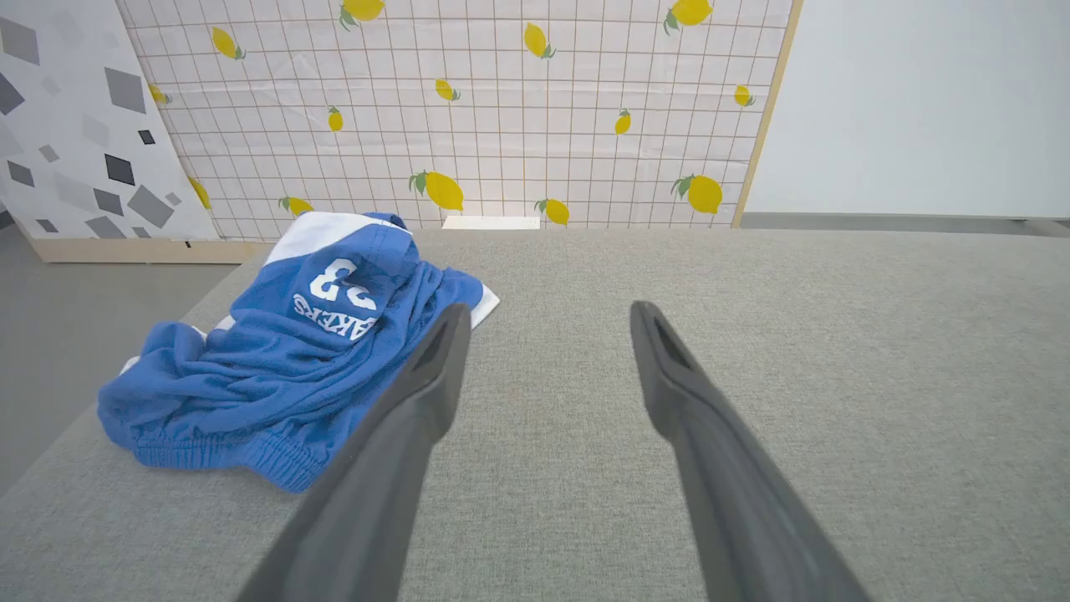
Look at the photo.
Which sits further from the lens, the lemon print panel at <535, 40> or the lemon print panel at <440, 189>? lemon print panel at <440, 189>
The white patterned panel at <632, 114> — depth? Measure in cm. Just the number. 81.4
